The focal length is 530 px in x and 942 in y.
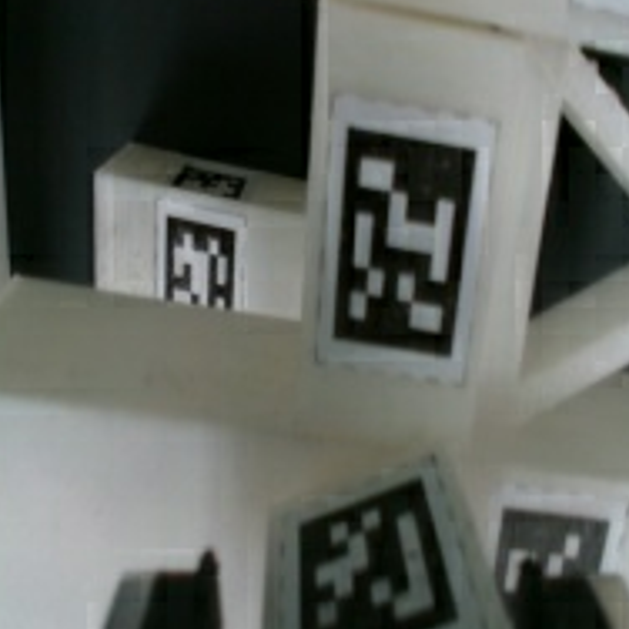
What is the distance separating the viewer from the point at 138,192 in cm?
15.8

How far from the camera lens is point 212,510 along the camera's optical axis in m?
0.09

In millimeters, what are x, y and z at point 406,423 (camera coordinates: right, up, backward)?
(16, -11, -92)

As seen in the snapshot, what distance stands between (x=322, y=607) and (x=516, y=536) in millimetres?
43

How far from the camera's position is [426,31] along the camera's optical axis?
0.08 m

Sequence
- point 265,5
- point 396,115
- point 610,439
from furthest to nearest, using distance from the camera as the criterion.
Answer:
point 265,5 > point 610,439 > point 396,115

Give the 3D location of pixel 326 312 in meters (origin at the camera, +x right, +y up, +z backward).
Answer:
(0.002, 0.000, -0.088)

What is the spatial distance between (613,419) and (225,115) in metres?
0.13

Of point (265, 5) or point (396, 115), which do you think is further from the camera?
point (265, 5)

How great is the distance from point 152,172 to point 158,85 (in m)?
0.02

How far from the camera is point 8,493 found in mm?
92

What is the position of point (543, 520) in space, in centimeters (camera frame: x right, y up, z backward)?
(4.2, -2.1, -9.5)

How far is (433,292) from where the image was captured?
0.285ft

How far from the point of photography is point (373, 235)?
0.279 feet

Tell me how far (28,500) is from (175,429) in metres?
0.03

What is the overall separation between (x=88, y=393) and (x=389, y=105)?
5.8cm

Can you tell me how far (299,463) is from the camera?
9.1 centimetres

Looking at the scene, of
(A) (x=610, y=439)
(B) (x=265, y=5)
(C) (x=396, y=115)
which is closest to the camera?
(C) (x=396, y=115)

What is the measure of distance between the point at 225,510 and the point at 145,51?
11.5 centimetres

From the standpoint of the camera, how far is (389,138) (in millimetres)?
82

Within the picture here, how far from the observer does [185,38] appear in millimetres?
176

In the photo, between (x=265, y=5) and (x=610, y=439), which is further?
(x=265, y=5)
